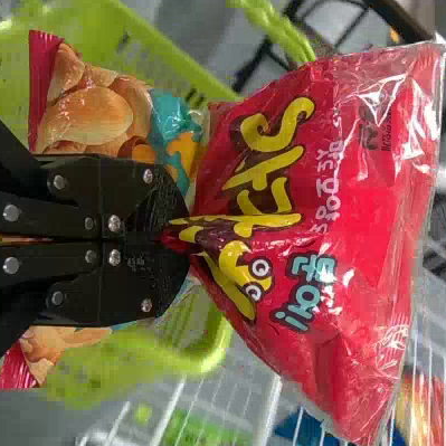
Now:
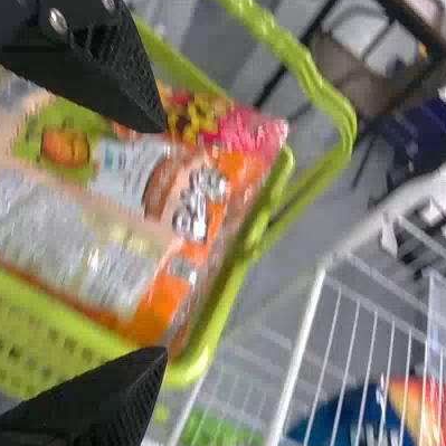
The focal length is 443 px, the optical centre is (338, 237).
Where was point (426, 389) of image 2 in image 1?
[415, 385]
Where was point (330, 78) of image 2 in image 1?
hidden
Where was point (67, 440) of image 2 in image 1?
on the gripper
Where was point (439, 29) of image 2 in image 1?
[415, 18]
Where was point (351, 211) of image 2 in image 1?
hidden
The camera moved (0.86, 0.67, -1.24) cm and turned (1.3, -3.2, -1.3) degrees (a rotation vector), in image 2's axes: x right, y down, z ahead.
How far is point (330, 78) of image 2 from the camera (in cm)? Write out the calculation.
In image 1: hidden, so can't triangulate
Depth by eye ~ 175.9 cm
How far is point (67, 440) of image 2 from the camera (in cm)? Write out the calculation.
In image 1: it moves with the camera, so can't triangulate
Depth by eye ~ 10.6 cm
